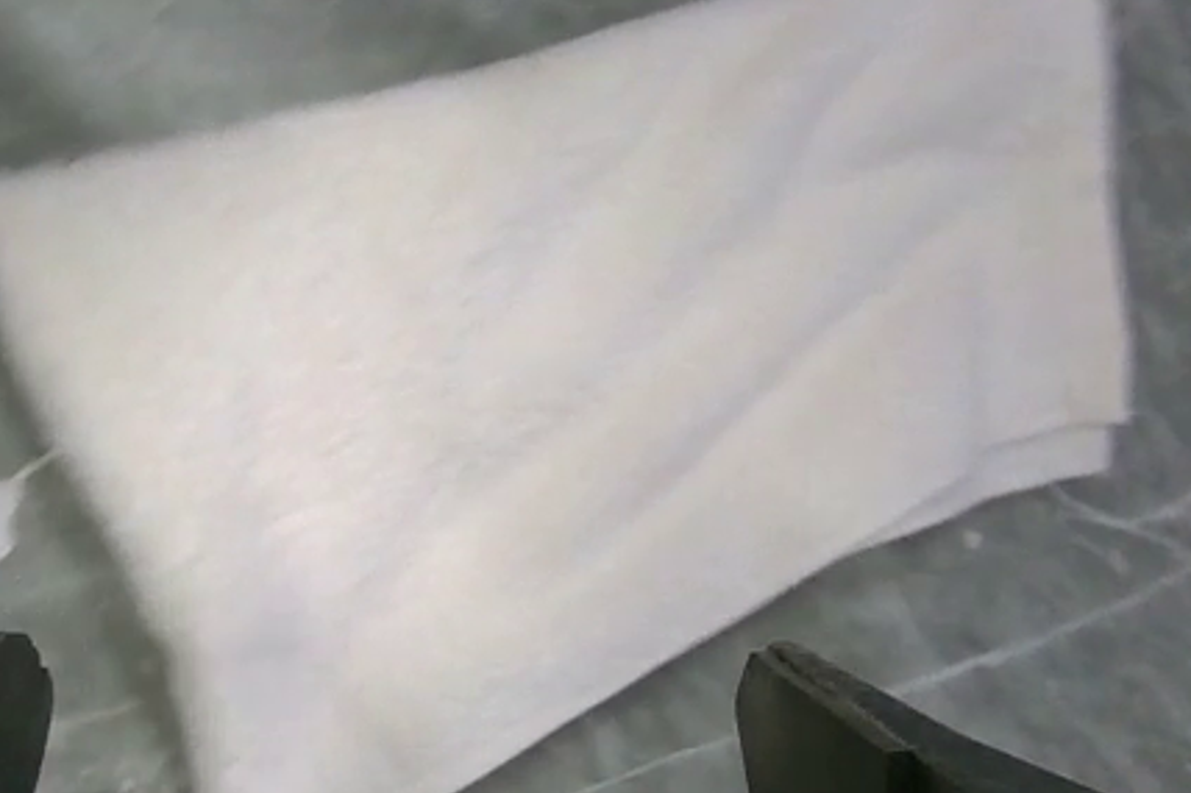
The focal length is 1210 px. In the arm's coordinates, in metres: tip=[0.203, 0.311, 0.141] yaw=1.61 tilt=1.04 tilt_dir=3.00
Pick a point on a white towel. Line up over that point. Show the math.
White towel: at (549, 338)
Going straight down, the gripper lands at: (255, 681)
Offset right in the picture ≈ 0.067 m
Offset up in the picture ≈ 0.081 m
Picture right, in the arm's axes = (cos(yaw), sin(yaw)) = (cos(1.61), sin(1.61)) = (-0.039, 0.999)
Picture up, in the arm's axes = (-sin(yaw), cos(yaw)) = (-0.999, -0.039)
Move = offset right × picture right + offset up × picture up = 0.067 × (-0.039, 0.999) + 0.081 × (-0.999, -0.039) = (-0.084, 0.064) m
Goal = tip + move = (0.203, 0.311) + (-0.084, 0.064) = (0.119, 0.375) m
Length of the move = √((-0.084)² + 0.064²) = 0.106 m
Lined up already (within 0.02 m)? 0.106 ≥ 0.02, so no
